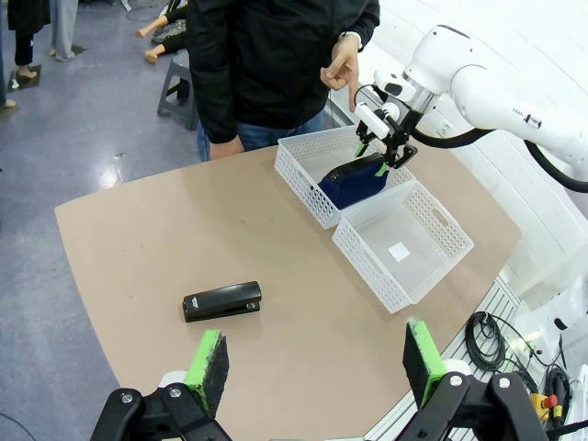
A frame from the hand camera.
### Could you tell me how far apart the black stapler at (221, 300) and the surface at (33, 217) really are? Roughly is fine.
147 centimeters

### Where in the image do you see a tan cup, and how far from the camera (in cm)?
no tan cup in this image

